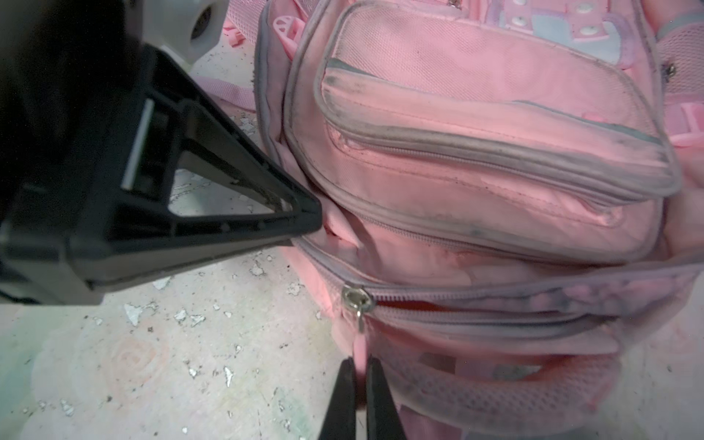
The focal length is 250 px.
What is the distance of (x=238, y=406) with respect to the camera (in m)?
0.154

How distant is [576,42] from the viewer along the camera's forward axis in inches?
7.35

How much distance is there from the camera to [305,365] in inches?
6.42

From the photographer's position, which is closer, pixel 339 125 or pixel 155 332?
pixel 339 125

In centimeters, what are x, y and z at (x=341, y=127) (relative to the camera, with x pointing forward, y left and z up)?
(13.6, 0.9, 5.3)

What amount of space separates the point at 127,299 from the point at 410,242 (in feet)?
0.637

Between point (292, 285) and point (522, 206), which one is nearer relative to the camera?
point (522, 206)

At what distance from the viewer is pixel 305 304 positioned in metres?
0.176

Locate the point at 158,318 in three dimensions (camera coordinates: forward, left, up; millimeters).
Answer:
(167, 135, -56)

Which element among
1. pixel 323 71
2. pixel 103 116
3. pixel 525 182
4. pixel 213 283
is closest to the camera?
pixel 103 116

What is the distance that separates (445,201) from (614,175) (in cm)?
7.9

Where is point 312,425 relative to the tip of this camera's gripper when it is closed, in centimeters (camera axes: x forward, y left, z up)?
(5.8, 2.7, -6.2)

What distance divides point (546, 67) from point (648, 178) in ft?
0.296

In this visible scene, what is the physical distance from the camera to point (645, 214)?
13.4 centimetres

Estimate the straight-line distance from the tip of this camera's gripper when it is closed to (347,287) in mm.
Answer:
33

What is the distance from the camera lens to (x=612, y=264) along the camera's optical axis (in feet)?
0.422

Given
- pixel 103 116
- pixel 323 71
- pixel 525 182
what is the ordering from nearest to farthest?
pixel 103 116 → pixel 525 182 → pixel 323 71

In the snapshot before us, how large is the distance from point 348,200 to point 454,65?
12.0 centimetres

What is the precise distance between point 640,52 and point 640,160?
0.121 m

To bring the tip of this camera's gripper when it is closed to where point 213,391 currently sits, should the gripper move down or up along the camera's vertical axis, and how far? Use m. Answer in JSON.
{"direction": "down", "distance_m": 0.044}

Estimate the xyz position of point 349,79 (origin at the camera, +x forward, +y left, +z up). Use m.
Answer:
(0.145, 0.005, 0.083)

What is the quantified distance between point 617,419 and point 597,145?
0.557 feet

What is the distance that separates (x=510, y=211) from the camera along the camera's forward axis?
128 millimetres

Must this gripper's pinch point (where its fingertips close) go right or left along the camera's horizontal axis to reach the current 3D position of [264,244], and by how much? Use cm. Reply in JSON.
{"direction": "left", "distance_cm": 3.9}

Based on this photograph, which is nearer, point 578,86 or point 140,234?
point 140,234

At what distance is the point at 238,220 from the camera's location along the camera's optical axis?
9.3cm

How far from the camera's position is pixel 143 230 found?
0.234 feet
